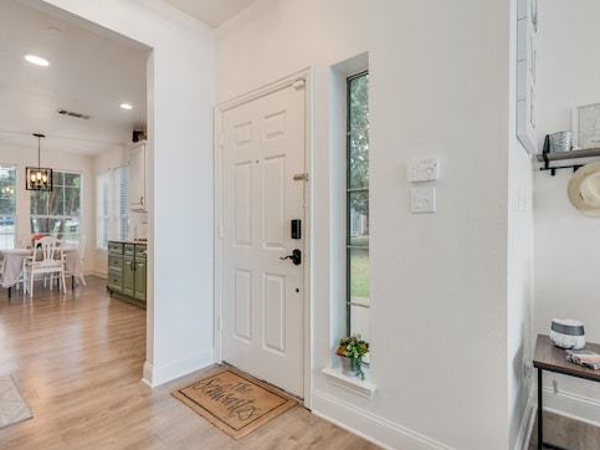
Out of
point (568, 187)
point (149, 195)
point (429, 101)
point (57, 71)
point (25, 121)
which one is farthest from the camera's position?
point (25, 121)

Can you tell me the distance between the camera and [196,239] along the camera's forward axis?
2.80 m

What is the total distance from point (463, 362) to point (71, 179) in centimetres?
876

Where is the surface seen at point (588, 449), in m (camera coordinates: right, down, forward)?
(1.58, 1.22, 1.65)

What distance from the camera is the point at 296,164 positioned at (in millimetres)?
2243

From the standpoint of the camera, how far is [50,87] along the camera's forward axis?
4235 millimetres

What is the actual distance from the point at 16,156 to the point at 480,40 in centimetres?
862

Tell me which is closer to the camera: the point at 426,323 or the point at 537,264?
the point at 426,323

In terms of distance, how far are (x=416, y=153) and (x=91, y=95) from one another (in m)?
4.48

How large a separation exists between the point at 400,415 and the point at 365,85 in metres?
1.95

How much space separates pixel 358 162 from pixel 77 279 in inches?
292

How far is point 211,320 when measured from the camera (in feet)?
9.42

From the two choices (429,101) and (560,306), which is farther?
(560,306)

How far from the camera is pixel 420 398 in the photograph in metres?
1.62

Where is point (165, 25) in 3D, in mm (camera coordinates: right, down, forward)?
(-1018, -1536, 2616)

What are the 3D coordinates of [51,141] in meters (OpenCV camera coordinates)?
(-4.82, -1.64, 6.85)

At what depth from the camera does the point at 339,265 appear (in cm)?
207

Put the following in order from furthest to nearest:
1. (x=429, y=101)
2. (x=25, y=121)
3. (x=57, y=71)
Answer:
(x=25, y=121) → (x=57, y=71) → (x=429, y=101)

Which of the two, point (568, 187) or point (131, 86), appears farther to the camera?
point (131, 86)

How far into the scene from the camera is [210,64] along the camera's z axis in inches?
113

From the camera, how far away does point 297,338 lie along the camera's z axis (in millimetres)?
2242

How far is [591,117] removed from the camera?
184 cm

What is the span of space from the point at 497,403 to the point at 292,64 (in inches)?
89.6
